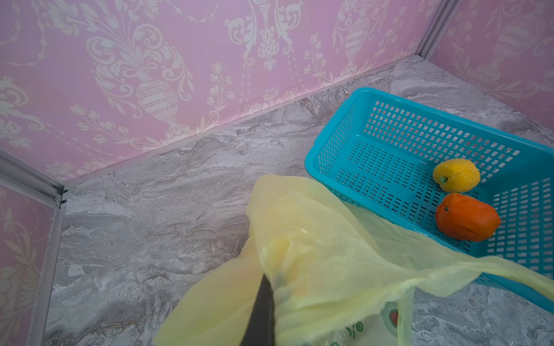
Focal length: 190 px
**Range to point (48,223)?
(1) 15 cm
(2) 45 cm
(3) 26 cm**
2

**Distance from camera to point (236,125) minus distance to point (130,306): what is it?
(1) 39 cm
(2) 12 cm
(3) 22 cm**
3

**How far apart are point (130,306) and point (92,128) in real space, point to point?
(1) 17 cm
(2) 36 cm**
2

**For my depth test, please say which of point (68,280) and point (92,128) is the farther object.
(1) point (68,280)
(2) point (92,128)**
2

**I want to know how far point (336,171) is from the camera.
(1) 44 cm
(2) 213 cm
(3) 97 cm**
1

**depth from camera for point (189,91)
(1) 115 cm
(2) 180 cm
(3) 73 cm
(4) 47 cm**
4

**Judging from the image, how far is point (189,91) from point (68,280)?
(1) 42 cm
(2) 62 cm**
1

